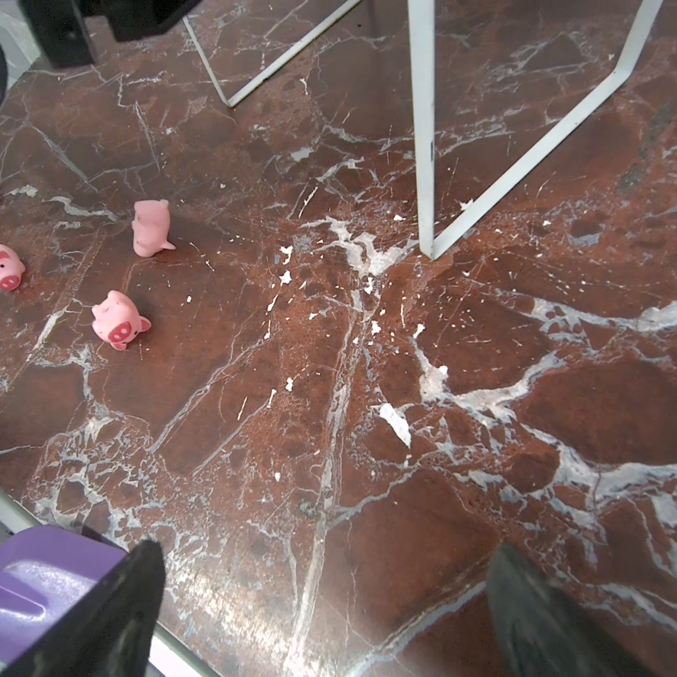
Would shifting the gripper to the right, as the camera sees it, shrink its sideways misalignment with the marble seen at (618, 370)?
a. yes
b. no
a
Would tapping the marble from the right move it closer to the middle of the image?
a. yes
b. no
a
